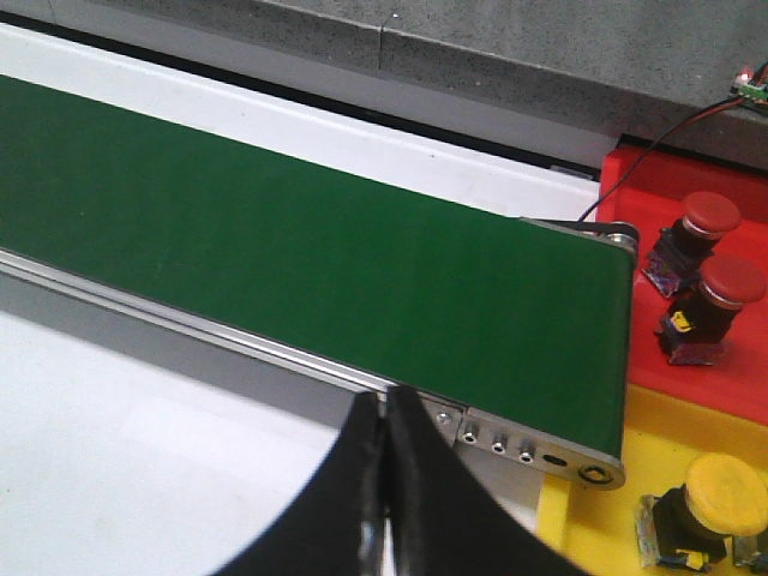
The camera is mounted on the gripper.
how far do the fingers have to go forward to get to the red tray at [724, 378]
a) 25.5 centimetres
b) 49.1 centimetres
a) 25.5 centimetres
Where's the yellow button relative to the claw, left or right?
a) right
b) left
a) right
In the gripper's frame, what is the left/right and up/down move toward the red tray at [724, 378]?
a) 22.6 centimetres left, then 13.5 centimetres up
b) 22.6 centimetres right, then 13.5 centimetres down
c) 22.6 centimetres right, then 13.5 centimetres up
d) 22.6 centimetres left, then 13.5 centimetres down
b) 22.6 centimetres right, then 13.5 centimetres down
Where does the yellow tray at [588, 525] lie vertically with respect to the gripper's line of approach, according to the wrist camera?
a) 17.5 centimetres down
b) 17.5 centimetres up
a) 17.5 centimetres down
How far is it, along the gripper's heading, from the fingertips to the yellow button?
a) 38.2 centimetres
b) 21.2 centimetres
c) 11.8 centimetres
c) 11.8 centimetres
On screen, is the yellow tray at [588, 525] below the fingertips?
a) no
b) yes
b) yes
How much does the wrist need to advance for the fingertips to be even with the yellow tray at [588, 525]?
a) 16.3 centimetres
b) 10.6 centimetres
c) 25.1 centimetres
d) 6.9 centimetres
a) 16.3 centimetres
